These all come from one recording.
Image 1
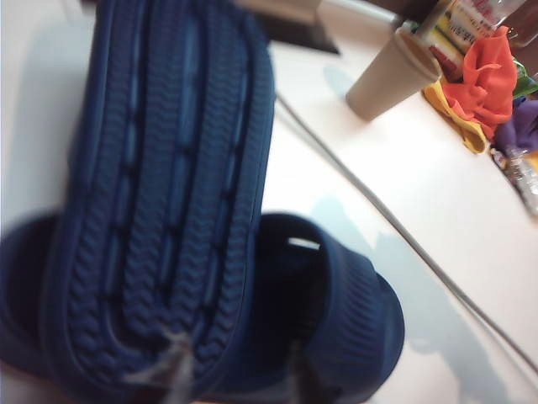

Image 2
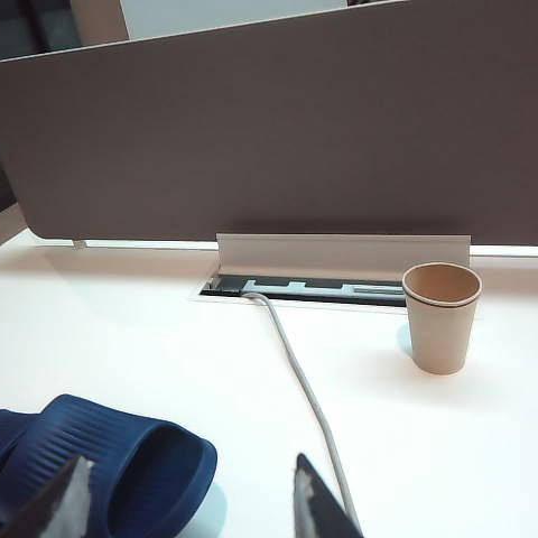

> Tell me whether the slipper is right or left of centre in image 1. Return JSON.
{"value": "left"}
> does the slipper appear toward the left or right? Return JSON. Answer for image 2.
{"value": "left"}
